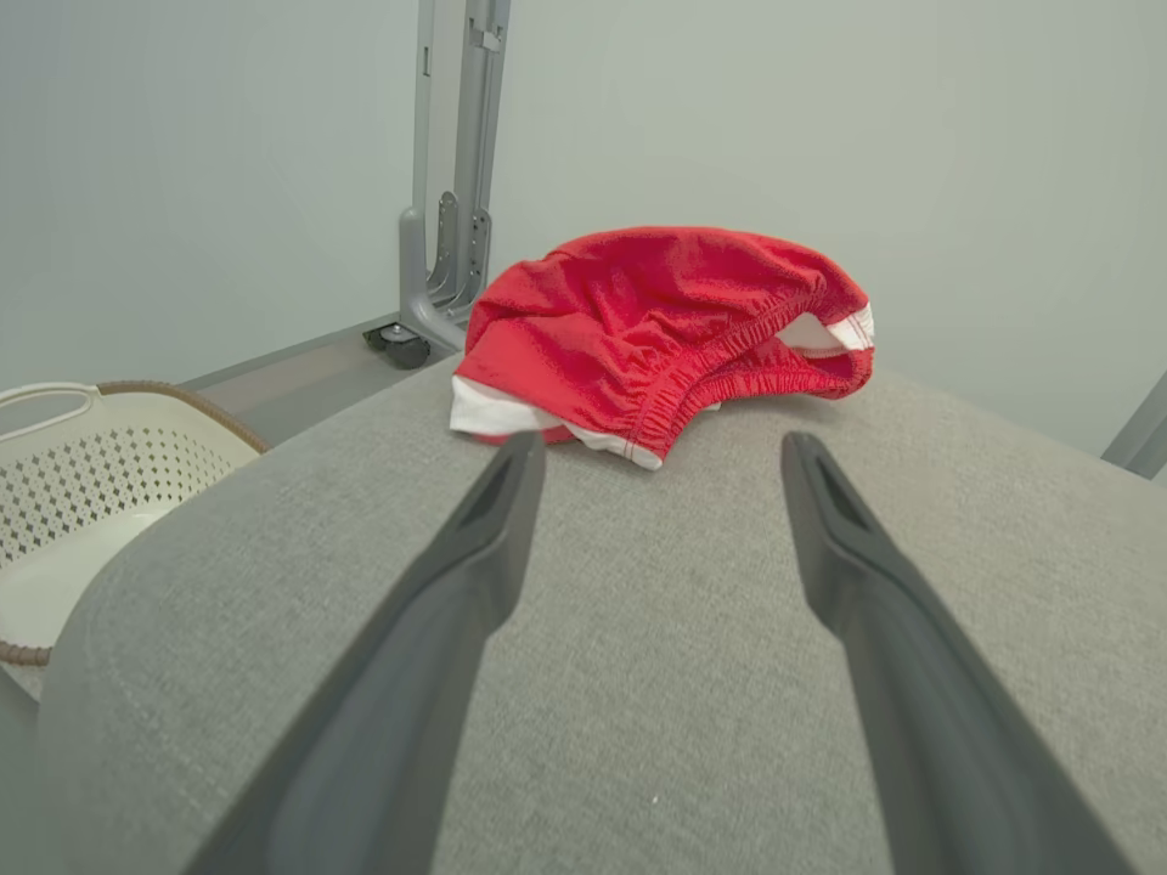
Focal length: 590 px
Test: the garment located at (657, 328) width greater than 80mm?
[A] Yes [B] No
A
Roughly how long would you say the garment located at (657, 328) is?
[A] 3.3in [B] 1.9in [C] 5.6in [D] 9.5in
D
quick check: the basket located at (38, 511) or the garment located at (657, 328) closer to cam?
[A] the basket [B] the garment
B
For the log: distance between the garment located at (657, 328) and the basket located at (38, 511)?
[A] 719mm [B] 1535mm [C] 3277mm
A
